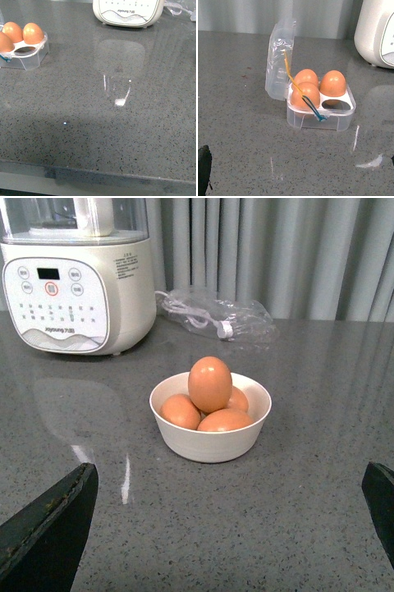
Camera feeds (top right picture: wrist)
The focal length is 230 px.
Operator: What's the left-right separation from the fingertips to the box at (321, 114)? Measure in centimeters.
Robot: Right by 4.6cm.
Operator: if the hand moves 8cm straight ahead, does it still fall short of the box at (321, 114)
Robot: Yes.
